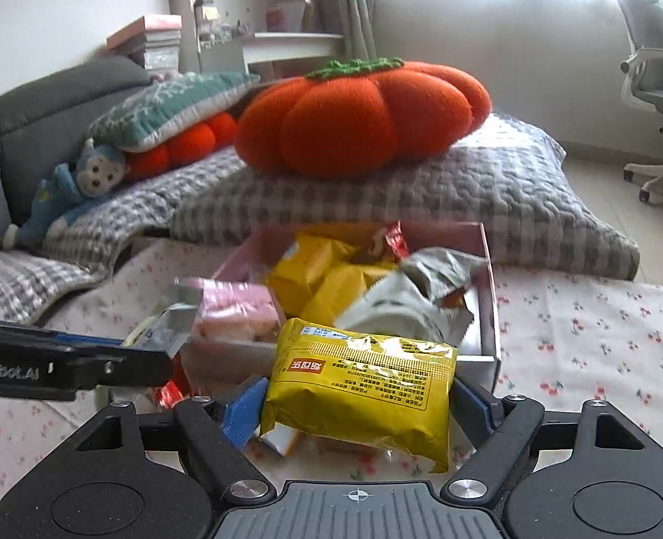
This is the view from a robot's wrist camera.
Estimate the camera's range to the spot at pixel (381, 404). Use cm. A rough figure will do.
I'd estimate 11 centimeters.

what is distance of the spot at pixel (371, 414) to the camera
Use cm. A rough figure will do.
The spot at pixel (371, 414) sits about 11 centimeters away.

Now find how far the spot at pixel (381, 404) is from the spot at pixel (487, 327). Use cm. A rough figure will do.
My estimate is 17 centimeters.

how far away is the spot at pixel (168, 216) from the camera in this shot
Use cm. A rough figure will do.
It's 59 centimeters away.

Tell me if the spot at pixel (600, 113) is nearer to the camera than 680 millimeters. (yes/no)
no

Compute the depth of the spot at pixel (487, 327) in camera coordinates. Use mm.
252 millimeters, roughly.

